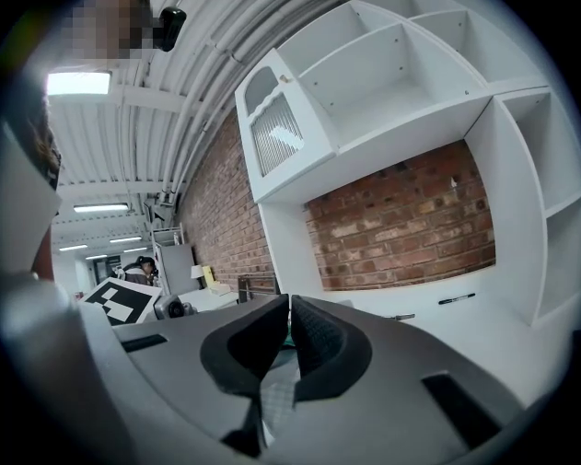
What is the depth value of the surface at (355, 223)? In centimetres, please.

The estimated depth of the surface at (355, 223) from the camera is 56.3 centimetres.

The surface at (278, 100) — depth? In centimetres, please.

The camera sees the surface at (278, 100) at a depth of 35.5 centimetres.

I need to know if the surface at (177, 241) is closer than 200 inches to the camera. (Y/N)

Y.

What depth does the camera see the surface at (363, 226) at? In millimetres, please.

The camera sees the surface at (363, 226) at a depth of 546 millimetres.

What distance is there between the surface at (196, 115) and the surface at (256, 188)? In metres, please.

The real-world distance between the surface at (196, 115) and the surface at (256, 188) is approximately 1.486 metres.

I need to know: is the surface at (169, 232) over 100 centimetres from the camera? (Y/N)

Y.

